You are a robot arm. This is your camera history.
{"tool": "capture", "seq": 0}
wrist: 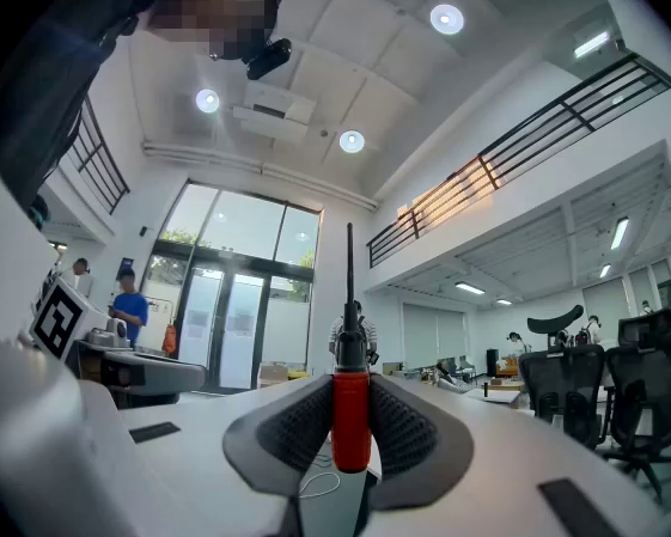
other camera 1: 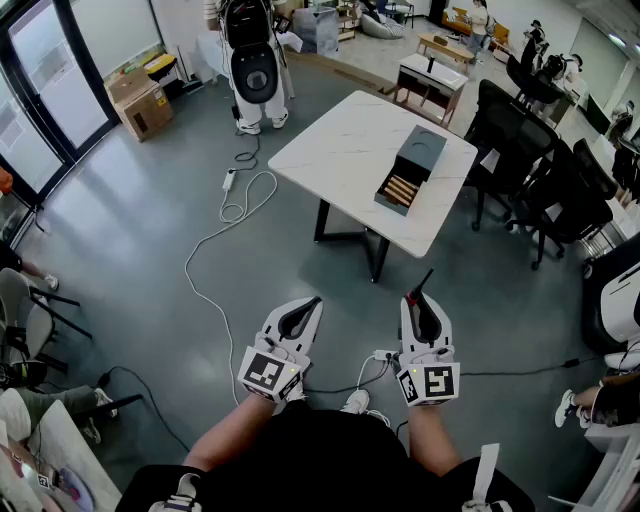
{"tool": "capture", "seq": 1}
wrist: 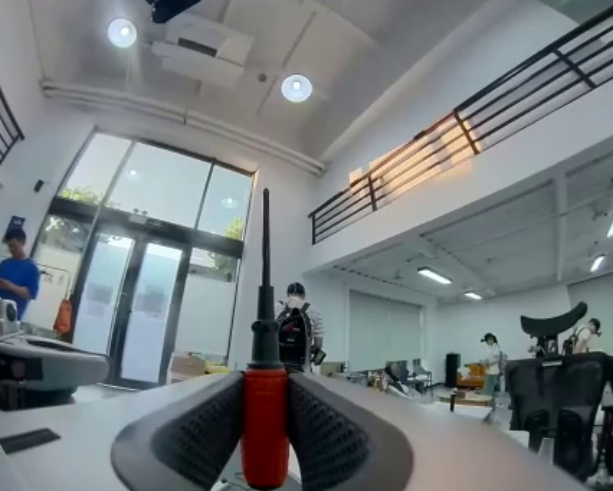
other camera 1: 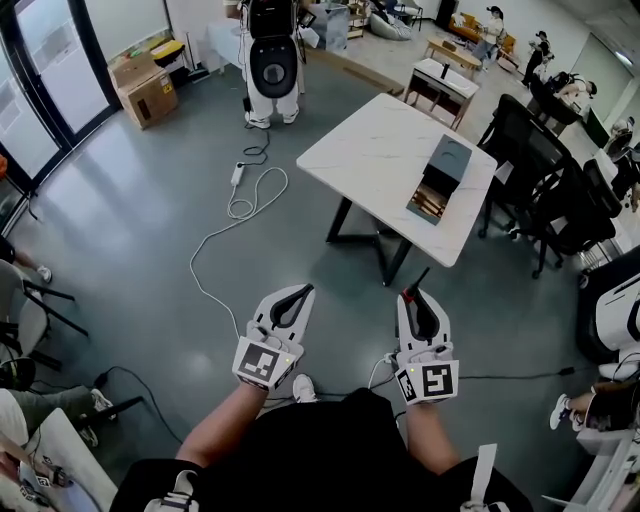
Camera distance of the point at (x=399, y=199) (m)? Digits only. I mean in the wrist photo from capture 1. 2.67
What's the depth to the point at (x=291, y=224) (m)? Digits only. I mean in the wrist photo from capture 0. 4.37
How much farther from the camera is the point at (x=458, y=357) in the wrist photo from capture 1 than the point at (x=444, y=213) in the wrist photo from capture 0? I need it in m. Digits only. 2.92
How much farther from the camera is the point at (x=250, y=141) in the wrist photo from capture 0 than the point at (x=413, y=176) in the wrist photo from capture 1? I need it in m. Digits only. 1.30
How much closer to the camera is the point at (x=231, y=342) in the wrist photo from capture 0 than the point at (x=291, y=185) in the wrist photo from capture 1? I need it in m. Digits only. 1.60
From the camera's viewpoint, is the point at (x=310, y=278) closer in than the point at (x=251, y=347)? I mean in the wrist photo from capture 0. Nope.
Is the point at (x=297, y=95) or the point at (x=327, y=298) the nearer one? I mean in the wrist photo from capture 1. point at (x=297, y=95)
